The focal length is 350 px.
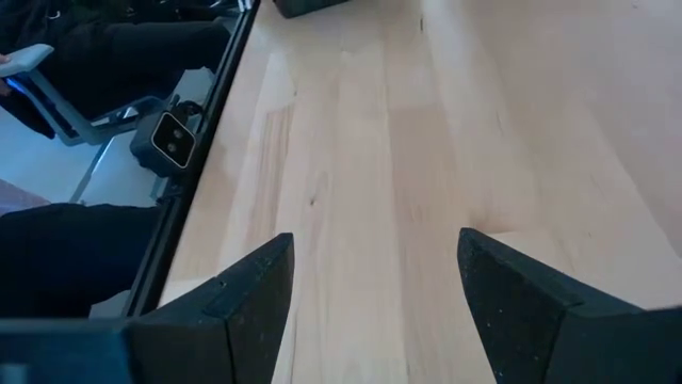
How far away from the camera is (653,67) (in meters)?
0.237

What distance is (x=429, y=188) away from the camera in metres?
0.240

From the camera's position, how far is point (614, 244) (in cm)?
18.1

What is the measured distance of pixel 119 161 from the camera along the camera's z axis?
1809 mm

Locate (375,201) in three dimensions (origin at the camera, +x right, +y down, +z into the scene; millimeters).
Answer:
(26, 7, 248)

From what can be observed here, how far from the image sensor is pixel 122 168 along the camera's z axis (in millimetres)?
1765

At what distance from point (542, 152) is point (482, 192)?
1.95 inches

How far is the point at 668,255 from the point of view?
0.171m

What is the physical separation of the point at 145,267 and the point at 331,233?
159 mm

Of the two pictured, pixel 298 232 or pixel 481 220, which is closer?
pixel 481 220

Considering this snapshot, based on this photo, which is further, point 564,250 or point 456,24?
point 456,24

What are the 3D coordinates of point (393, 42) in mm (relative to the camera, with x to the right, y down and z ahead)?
(56, -153, 355)

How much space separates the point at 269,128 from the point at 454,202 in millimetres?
195

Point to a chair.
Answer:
[30, 60]

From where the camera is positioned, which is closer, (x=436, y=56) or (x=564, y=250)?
(x=564, y=250)

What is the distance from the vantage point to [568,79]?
10.04 inches

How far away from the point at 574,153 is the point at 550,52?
0.348ft

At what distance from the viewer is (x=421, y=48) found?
0.335 m
